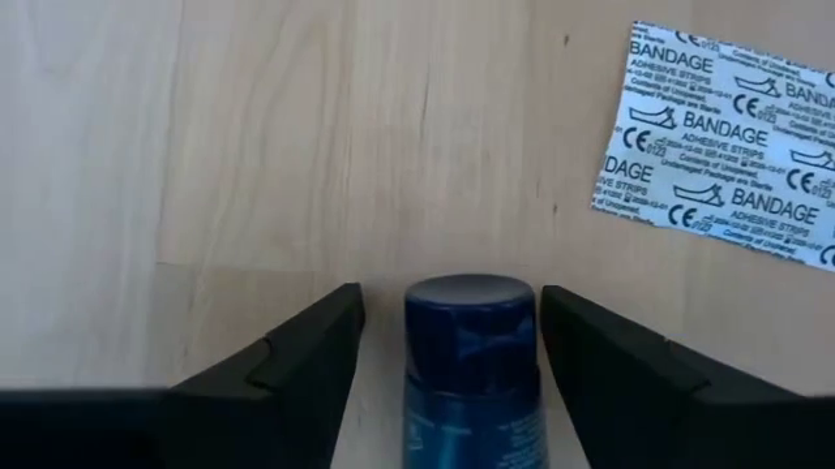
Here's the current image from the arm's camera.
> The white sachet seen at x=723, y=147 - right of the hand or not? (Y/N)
Y
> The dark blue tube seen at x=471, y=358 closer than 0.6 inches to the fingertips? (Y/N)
N
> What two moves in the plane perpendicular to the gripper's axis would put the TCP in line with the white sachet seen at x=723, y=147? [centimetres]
right: 7.2 centimetres, up: 3.7 centimetres
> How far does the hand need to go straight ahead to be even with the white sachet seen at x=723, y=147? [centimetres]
1.8 centimetres
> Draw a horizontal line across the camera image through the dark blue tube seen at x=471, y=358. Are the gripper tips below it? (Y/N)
N
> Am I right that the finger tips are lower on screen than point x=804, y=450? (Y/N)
N
